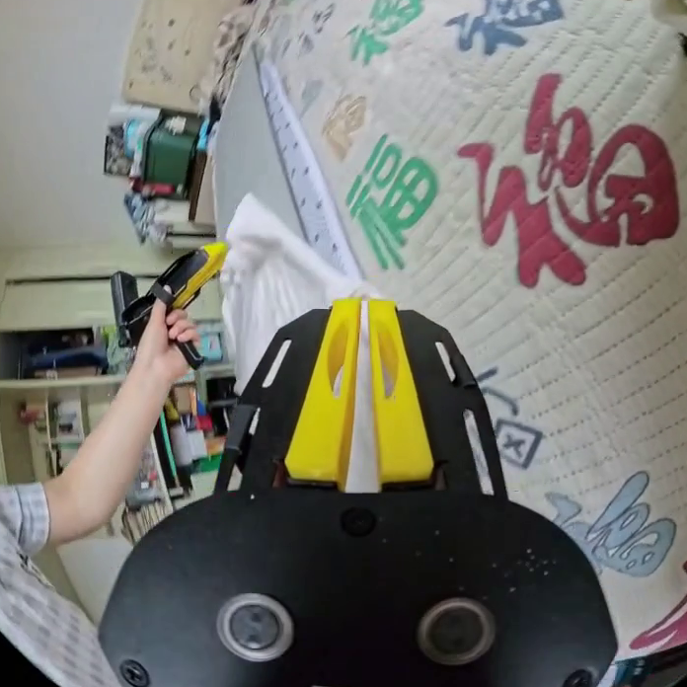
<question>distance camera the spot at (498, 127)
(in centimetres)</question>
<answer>11.9 cm</answer>
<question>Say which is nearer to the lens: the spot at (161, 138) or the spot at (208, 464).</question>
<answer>the spot at (161, 138)</answer>
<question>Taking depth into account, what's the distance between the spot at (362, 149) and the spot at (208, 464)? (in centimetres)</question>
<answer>242.1 cm</answer>
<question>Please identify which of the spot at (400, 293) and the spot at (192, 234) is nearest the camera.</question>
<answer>the spot at (400, 293)</answer>
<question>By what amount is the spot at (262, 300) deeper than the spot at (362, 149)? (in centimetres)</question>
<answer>18.4 cm</answer>
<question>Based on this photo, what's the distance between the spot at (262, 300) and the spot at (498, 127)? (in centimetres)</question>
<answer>36.7 cm</answer>
